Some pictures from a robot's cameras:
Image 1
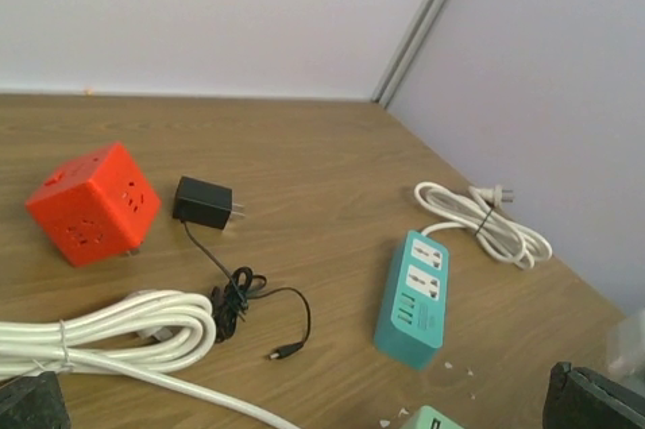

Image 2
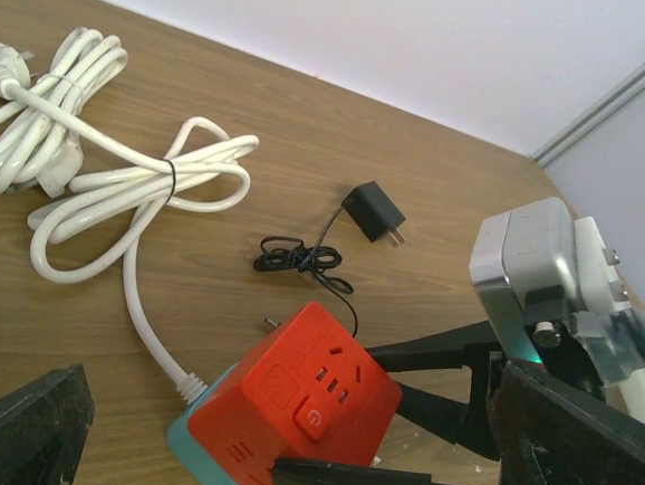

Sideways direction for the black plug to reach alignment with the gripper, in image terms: left.
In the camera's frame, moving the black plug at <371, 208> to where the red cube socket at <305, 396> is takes 6.8 cm to the left, 8.7 cm down and 22.3 cm back.
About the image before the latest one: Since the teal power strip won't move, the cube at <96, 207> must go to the right in the image to meet it.
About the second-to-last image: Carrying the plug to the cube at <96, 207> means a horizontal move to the left in the frame.
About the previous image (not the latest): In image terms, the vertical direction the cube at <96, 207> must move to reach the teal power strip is down.
